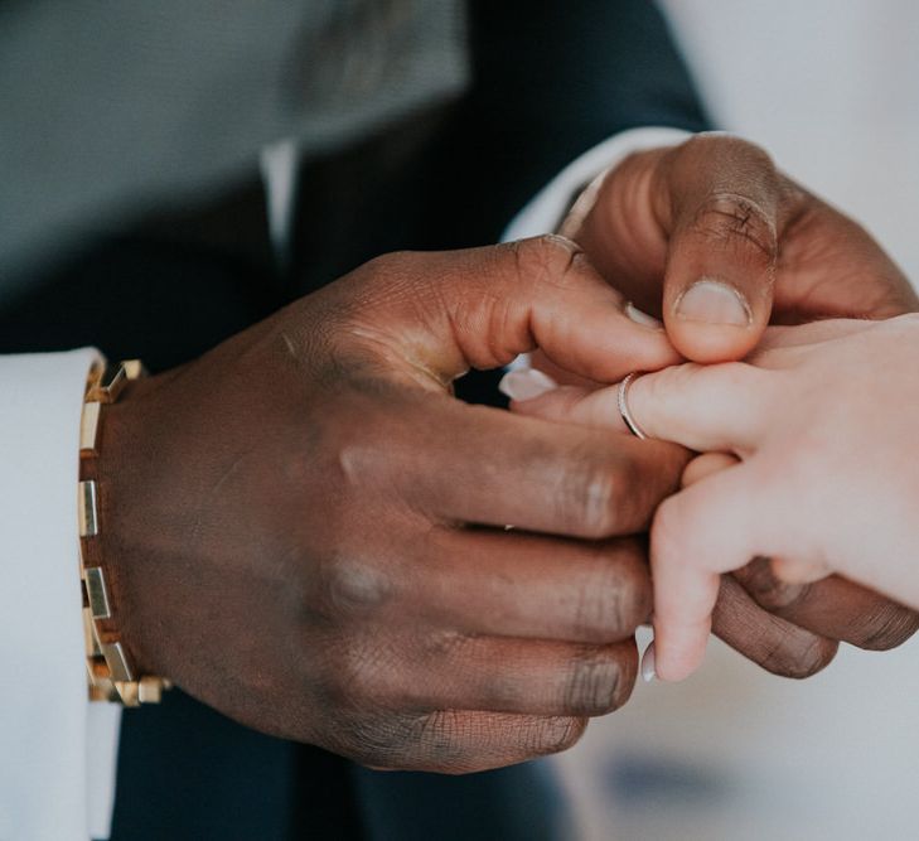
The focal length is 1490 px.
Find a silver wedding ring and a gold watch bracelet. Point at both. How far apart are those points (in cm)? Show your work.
Silver wedding ring: pixel (625, 405), depth ≈ 32.2 cm
Gold watch bracelet: pixel (92, 571), depth ≈ 31.9 cm
Gap across the image ≈ 12.0 cm
Depth gap = 32.2 - 31.9 = 0.3 cm
Total distance = sqrt(gap across the image^2 + depth gap^2) = sqrt(12.0^2 + 0.3^2) = 12.0 cm
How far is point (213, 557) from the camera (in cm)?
30.0
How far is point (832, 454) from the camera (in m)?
0.29
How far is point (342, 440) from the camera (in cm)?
28.6
